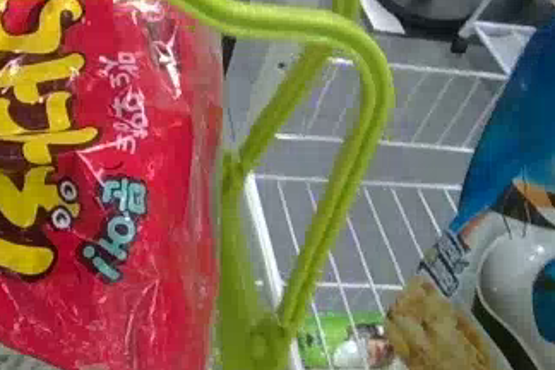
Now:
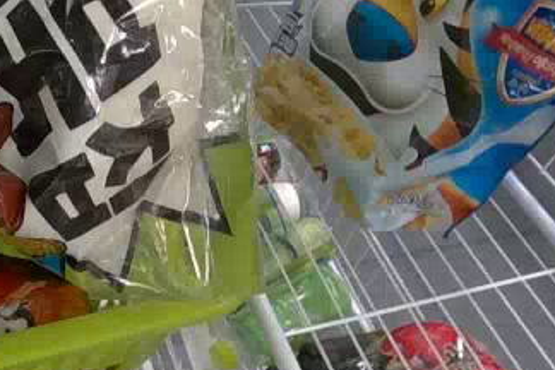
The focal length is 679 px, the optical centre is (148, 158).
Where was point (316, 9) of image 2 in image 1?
[490, 250]
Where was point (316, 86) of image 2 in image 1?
[475, 347]
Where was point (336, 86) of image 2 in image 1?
[505, 360]
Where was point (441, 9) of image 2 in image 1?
out of view
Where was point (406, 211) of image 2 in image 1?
out of view
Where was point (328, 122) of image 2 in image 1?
out of view
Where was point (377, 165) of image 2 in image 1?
out of view
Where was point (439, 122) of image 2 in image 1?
out of view
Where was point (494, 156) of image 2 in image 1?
out of view
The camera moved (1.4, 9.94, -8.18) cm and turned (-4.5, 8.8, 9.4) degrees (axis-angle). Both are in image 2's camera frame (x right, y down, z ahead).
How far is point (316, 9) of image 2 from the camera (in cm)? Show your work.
Match in image 1: (490, 250)
Lens distortion: small
Corrected for the turn = (490, 250) rotated by (4.5, -8.8, -9.4) degrees = (372, 147)
Parallax in y = 147 - 9 = 138 px
Pixels from centre = 147 - 158 = -11 px
Depth = (focal length * move down - pixels from centre * move ahead) / parallax = (679 * 9.94 - (-11) * (-8.18)) / 138 = (6749.26 - 89.98) / 138 = 6659.28 / 138 = 48.3 cm
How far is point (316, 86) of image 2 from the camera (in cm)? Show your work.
Match in image 1: (475, 347)
Lens distortion: small
Corrected for the turn = (475, 347) rotated by (4.5, -8.8, -9.4) degrees = (371, 238)
Parallax in y = 238 - 86 = 152 px
Pixels from centre = 238 - 158 = 80 px
Depth = (focal length * move down - pixels from centre * move ahead) / parallax = (679 * 9.94 - 80 * (-8.18)) / 152 = (6749.26 - (-654.4)) / 152 = 7403.66 / 152 = 48.7 cm
